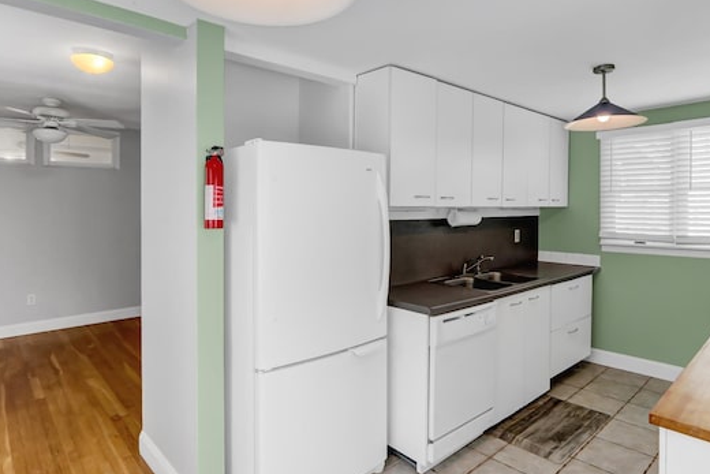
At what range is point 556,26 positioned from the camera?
6.61 feet

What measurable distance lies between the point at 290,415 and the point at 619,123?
7.73ft

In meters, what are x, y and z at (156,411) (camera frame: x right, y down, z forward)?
(-1.11, 0.98, 2.62)

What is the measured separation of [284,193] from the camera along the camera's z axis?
2011 millimetres

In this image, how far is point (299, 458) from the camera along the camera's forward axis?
214 cm

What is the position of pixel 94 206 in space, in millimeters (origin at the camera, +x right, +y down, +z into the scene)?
(-3210, -382, 5736)

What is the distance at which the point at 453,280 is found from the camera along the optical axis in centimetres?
340

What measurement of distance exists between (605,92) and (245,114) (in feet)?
7.82

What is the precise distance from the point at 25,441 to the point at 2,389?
114cm

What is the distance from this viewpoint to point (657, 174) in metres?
3.55

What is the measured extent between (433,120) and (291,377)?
1.82 metres

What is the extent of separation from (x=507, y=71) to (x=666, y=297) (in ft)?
7.95

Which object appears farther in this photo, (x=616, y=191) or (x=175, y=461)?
(x=616, y=191)

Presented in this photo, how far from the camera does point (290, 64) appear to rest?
2.51 m

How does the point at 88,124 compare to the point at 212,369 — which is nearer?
the point at 212,369

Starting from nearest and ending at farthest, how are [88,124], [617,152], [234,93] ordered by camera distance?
[234,93] → [617,152] → [88,124]

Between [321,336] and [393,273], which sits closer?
[321,336]

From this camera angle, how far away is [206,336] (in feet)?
7.05

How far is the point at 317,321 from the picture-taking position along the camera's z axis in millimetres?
2157

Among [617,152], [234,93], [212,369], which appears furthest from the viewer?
[617,152]

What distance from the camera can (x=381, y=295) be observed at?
241cm

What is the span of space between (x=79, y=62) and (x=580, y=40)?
2.91 meters

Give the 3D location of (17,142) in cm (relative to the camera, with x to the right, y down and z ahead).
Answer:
(-375, -106, 519)
